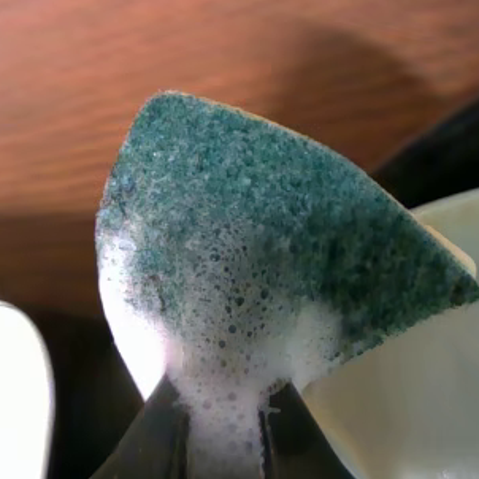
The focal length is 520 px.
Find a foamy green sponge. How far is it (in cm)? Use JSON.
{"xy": [267, 264], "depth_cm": 8.3}
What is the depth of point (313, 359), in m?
0.085
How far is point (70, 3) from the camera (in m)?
0.199
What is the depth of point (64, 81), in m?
0.193
